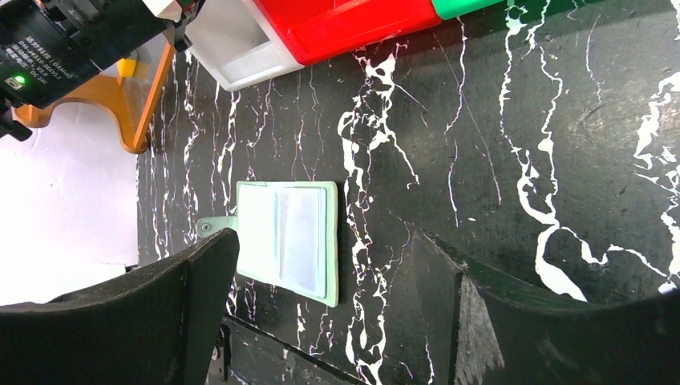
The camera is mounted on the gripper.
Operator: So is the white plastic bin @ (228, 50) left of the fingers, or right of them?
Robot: left
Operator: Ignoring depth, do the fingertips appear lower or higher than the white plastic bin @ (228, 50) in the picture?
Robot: lower
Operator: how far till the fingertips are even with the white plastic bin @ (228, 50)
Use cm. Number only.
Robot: 25.0
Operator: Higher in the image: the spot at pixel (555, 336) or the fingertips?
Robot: the fingertips
